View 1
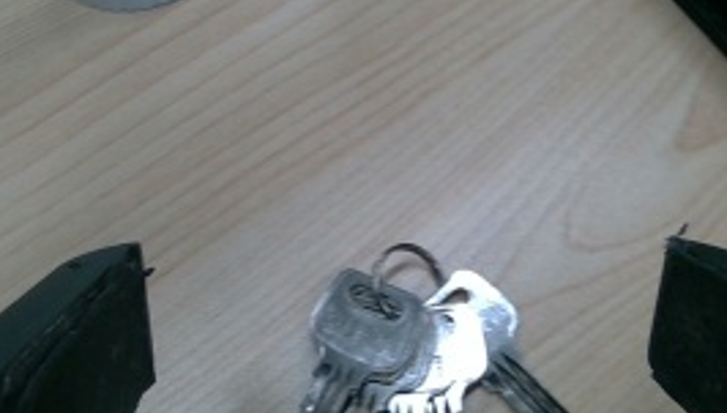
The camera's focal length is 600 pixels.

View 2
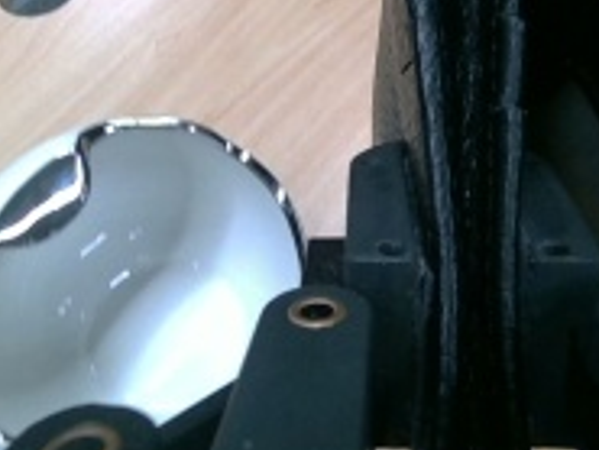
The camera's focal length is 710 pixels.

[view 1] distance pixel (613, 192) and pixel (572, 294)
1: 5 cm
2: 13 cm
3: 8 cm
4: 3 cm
4
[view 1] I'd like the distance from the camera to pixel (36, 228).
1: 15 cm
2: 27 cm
1
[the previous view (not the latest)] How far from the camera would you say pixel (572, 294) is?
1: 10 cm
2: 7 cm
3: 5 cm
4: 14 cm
4
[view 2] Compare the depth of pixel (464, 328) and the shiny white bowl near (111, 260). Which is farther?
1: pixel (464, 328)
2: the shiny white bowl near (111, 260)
2
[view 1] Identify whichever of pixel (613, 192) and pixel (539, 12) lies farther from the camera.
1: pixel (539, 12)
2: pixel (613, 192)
1
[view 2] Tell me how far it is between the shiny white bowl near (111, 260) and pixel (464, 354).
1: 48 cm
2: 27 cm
2
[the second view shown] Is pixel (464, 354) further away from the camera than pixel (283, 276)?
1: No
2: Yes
1
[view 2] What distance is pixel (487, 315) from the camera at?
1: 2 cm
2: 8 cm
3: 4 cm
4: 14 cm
2
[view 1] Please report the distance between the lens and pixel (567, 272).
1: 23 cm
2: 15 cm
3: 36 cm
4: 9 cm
2
